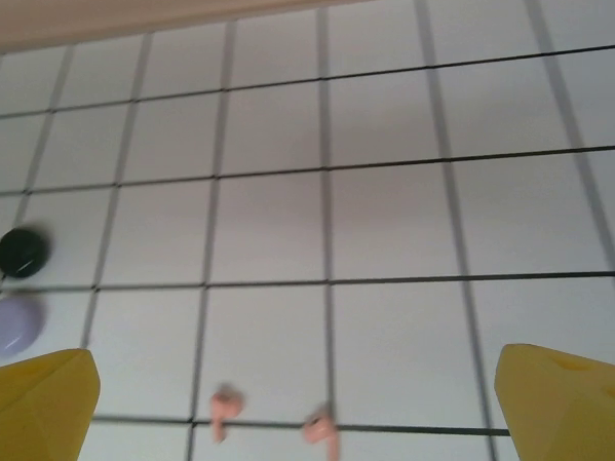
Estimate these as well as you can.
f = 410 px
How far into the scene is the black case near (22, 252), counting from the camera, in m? 0.352
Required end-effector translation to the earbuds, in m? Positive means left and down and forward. [+0.046, +0.169, +0.123]
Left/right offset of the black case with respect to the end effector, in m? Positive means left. +0.235
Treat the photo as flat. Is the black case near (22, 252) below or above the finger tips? above
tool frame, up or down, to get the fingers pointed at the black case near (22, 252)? down
